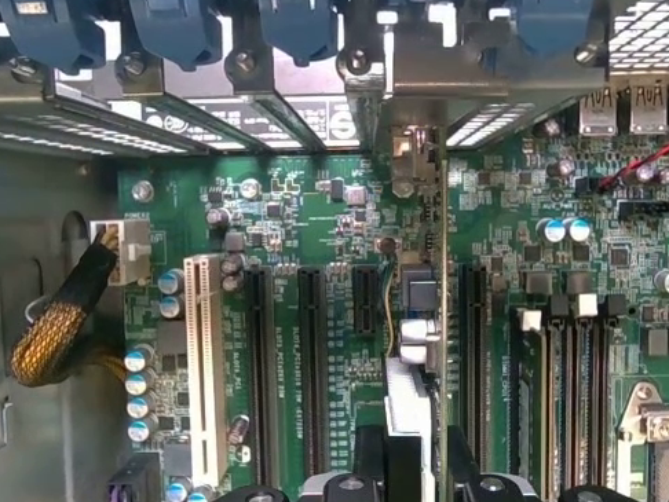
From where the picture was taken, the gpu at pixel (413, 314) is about 16.2 cm away.
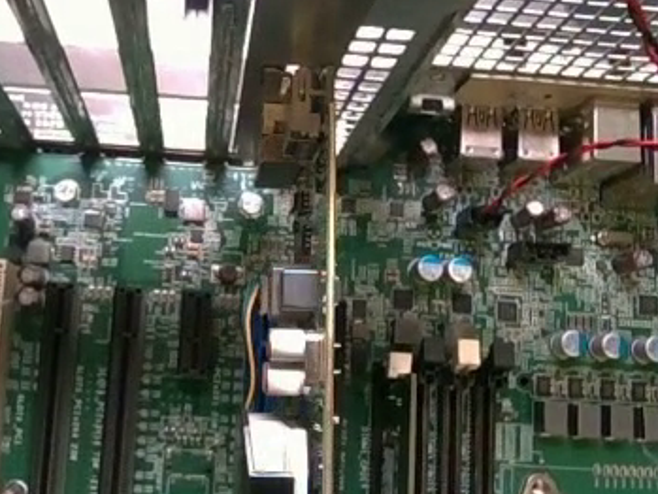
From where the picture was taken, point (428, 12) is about 14.5 cm away.
